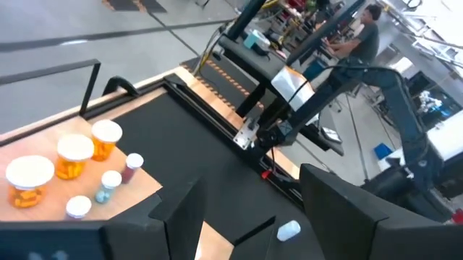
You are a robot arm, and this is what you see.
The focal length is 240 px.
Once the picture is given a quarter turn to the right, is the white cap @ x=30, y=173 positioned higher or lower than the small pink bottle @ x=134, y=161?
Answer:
higher
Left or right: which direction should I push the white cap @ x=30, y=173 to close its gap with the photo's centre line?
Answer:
right
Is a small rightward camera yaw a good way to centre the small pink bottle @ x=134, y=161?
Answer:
no
